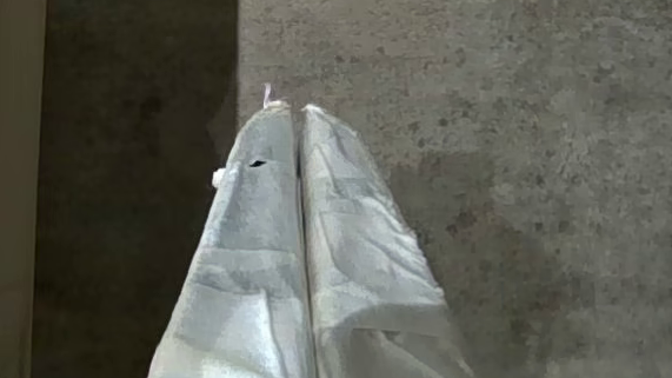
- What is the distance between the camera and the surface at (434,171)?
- Depth: 0.646 meters.
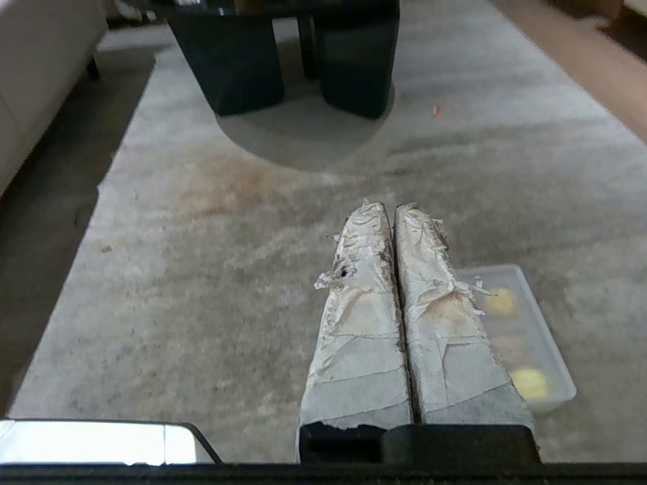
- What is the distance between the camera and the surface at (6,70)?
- Depth: 1.102 meters.
